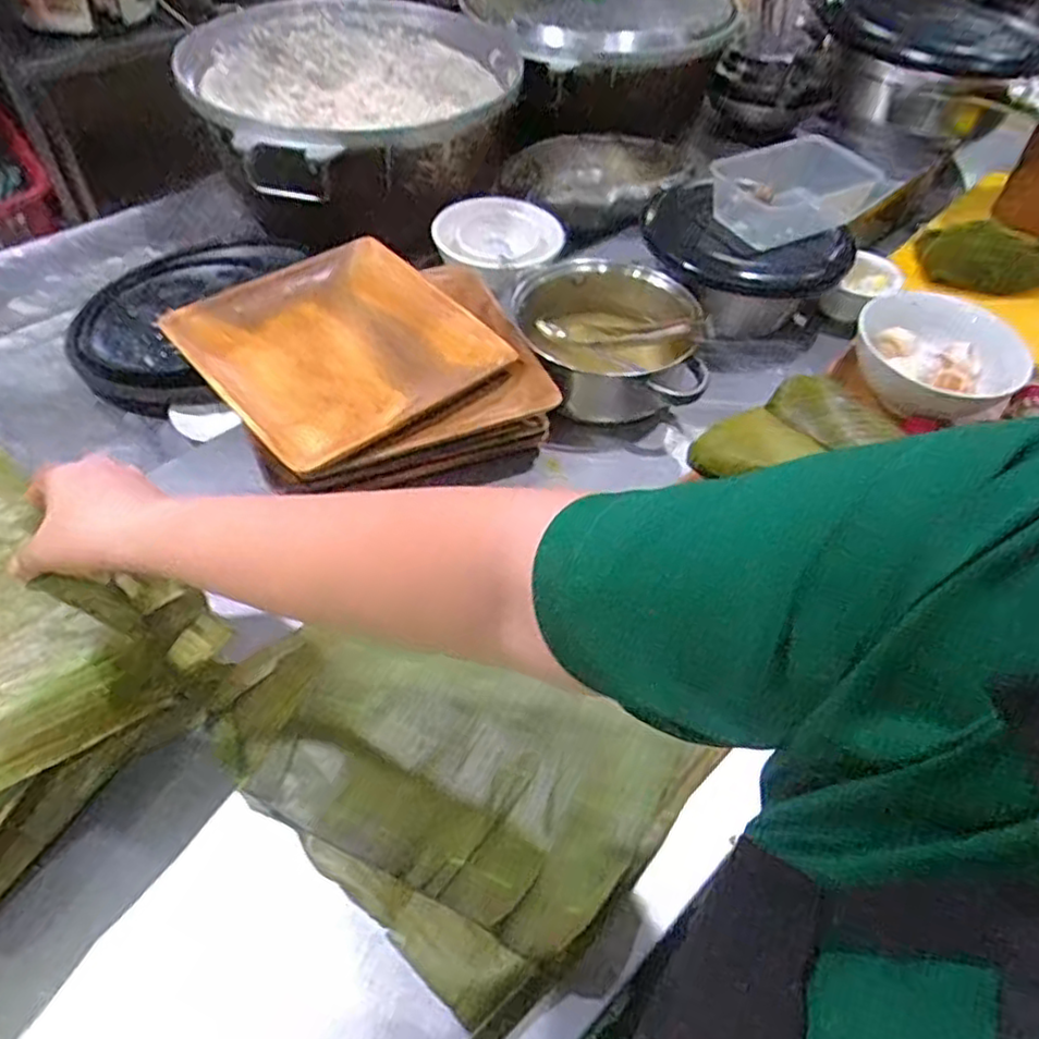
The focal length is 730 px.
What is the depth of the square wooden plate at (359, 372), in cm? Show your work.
Opposite edges: (159, 321), (516, 358)
True span ≈ 36.4 cm
Apparent span = √((516 - 159)² + (358 - 321)²) = 359 px
Distance from the camera = focal length · true span / apparent span = 730 · 36.4 / 359 = 74.0 cm
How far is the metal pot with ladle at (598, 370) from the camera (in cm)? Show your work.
Opposite edges: (511, 313), (701, 313)
True span ≈ 20.6 cm
Apparent span = 701 - 511 = 190 px
Distance from the camera = focal length · true span / apparent span = 730 · 20.6 / 190 = 79.1 cm
